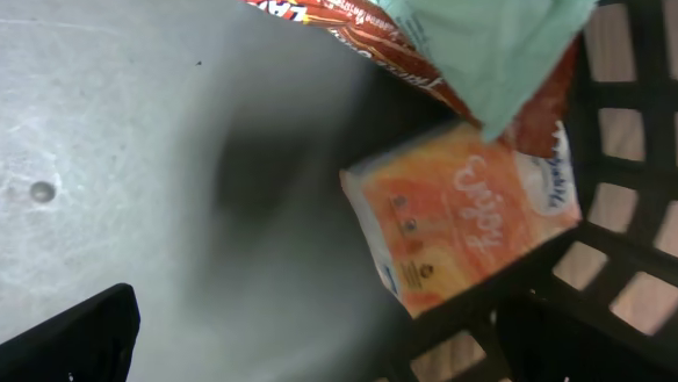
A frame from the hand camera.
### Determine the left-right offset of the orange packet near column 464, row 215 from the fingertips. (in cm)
5.0 cm right

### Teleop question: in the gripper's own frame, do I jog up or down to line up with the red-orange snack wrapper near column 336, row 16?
up

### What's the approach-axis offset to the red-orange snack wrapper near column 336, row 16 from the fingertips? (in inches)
roughly 1.6 in

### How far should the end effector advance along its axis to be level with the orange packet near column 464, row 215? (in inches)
roughly 1.3 in

